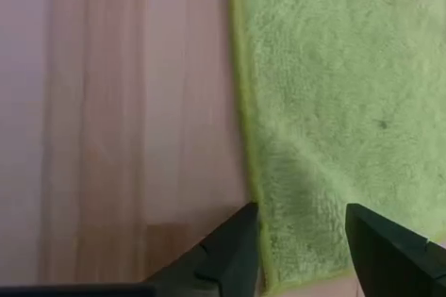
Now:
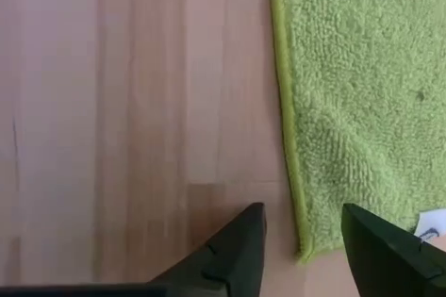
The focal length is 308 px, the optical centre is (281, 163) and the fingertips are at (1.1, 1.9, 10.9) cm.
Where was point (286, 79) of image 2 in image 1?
[248, 112]
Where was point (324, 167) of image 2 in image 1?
[290, 198]
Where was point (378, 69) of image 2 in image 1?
[341, 99]
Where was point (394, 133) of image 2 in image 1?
[358, 162]
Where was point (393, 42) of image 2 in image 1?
[355, 74]
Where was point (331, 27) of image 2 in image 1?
[293, 59]
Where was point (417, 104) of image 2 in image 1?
[380, 132]
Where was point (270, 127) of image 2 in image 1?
[234, 159]
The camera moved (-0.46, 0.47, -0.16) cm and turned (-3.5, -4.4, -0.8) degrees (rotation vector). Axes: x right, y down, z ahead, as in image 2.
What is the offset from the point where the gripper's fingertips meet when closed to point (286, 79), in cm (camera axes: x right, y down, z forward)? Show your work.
In image 1: (248, 112)
Lens distortion: small
Without the rotation = (248, 112) rotated by (3.5, 4.4, 0.8) degrees = (272, 92)
Shift in x = 272 − 286 = -14 px
Pixels from centre = 272 − 281 = -9 px
Depth = (focal length × move right − pixels from centre × move ahead) / shift = (308 × (-0.46) − (-9) × (-0.16)) / (-14) = (-141.68 − 1.44) / (-14) = -143.12 / (-14) = 10.2 cm
Right of the camera = (x − centre x) × depth / focal length = (286 − 281) × 10.2 / 308 = 0.2 cm
Down from the camera = (y − centre y) × depth / focal length = (79 − 163) × 10.2 / 308 = -2.8 cm
Offset = (right, down, depth) − fingertips = (0.2, -2.8, 10.2) − (1.1, 1.9, 10.9) = (-0.9, -4.7, -0.7) cm
Would the fingertips close on that exact spot? no
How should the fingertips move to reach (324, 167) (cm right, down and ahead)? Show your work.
In image 1: (290, 198)
Lens distortion: small
Without the rotation = (290, 198) rotated by (3.5, 4.4, 0.8) degrees = (313, 179)
Shift in y = 179 − 167 = 12 px
Pixels from centre = 179 − 163 = 16 px
Depth = (focal length × move down − pixels from centre × move ahead) / shift = (308 × 0.47 − 16 × (-0.16)) / 12 = (144.76 − (-2.56)) / 12 = 147.32 / 12 = 12.3 cm
Right of the camera = (x − centre x) × depth / focal length = (324 − 281) × 12.3 / 308 = 1.7 cm
Down from the camera = (y − centre y) × depth / focal length = (167 − 163) × 12.3 / 308 = 0.2 cm
Offset = (right, down, depth) − fingertips = (1.7, 0.2, 12.3) − (1.1, 1.9, 10.9) = (0.6, -1.7, 1.4) cm
Would the fingertips close on that exact spot? no
